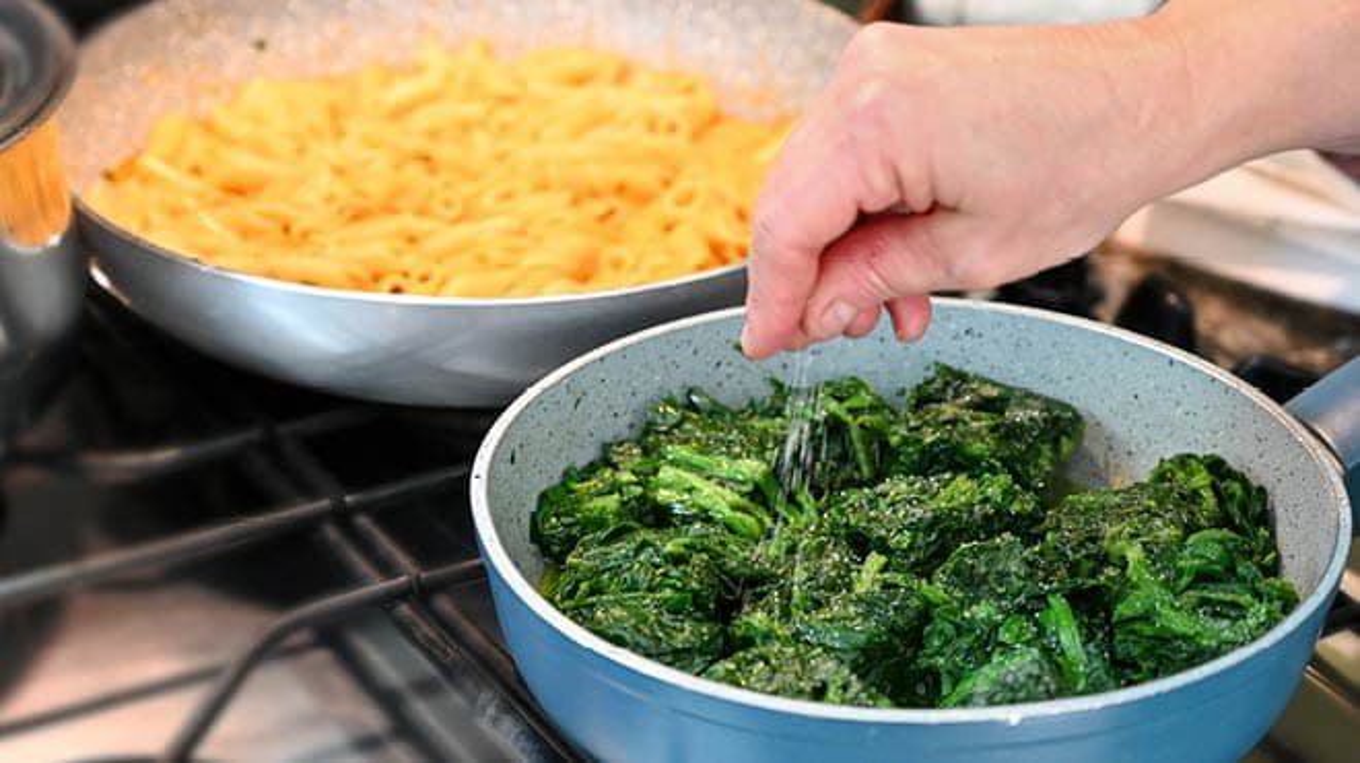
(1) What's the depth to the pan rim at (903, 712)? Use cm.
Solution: 61.0 centimeters.
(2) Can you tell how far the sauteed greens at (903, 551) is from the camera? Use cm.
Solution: 71.3 centimeters.
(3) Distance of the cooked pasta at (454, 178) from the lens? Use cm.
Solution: 97.4 centimeters.
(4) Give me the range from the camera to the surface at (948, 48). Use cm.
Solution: 65.1 centimeters.
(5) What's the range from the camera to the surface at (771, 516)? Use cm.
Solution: 75.0 centimeters.
